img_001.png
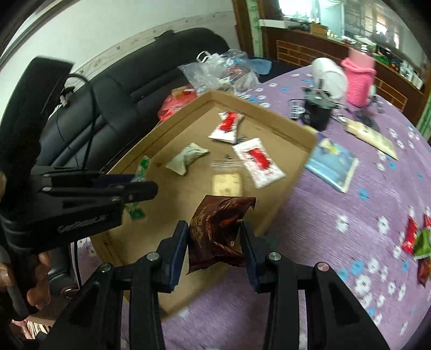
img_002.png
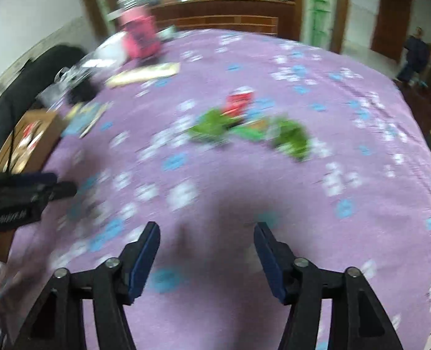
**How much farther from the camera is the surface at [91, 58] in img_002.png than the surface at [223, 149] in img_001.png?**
4.0 inches

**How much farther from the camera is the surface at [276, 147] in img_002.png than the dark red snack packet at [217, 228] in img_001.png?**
4.2 inches

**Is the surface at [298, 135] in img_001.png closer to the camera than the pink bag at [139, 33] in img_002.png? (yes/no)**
Yes

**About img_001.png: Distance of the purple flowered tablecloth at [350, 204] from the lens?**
6.4 inches

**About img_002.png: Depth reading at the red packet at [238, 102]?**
9.1 inches

